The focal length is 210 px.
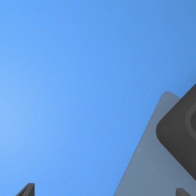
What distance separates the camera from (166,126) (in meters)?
0.319

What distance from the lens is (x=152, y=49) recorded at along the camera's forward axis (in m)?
0.405

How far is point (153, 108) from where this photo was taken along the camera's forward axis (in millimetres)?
365

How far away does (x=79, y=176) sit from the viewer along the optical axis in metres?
0.300

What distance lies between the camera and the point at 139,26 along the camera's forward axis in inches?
16.33

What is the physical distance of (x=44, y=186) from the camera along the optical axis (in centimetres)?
28.5

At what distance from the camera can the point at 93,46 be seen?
1.236 feet
